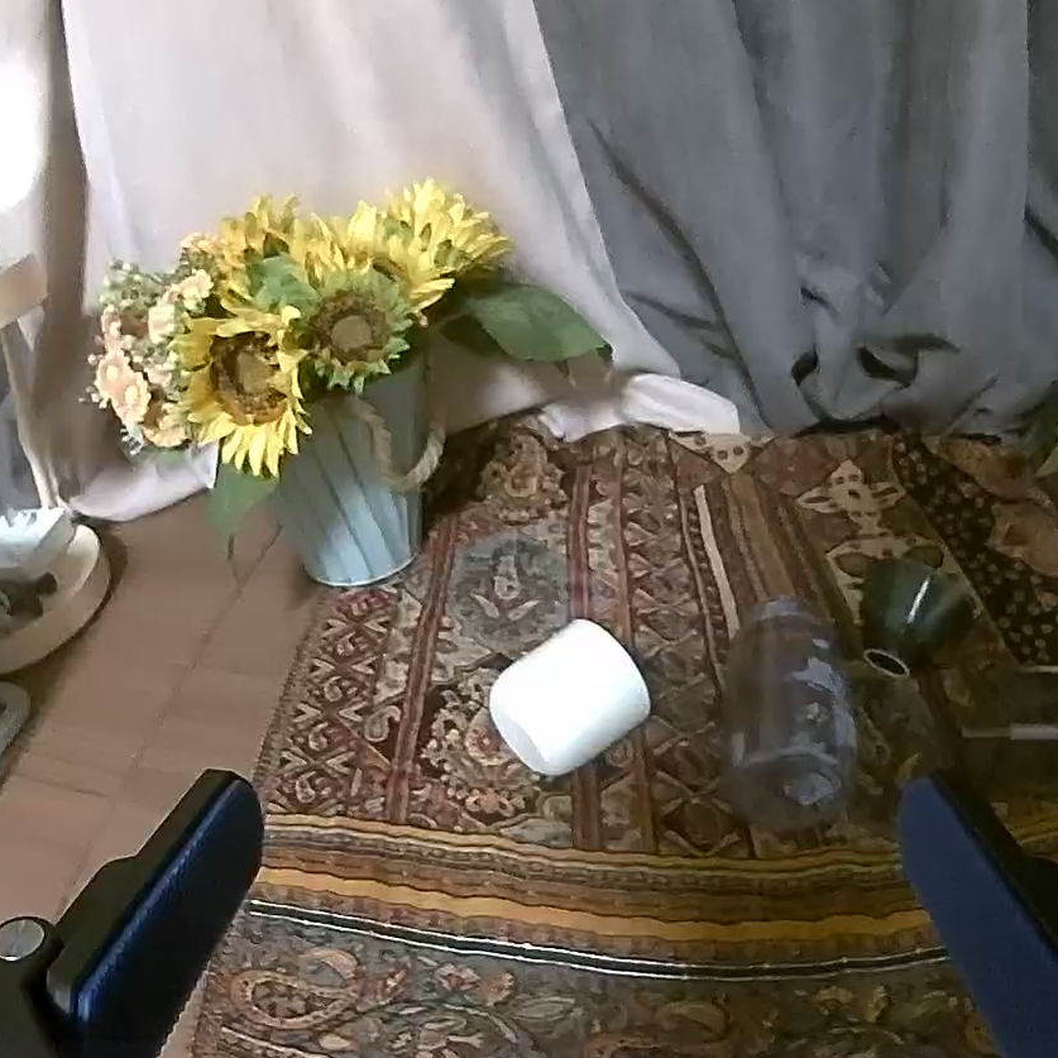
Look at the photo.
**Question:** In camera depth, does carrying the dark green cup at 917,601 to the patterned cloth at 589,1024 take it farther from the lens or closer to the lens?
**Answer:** closer

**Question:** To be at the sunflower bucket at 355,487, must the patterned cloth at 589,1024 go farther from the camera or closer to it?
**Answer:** farther

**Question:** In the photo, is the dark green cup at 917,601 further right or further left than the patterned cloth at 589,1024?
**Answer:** right

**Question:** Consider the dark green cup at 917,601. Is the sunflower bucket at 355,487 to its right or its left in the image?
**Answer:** left

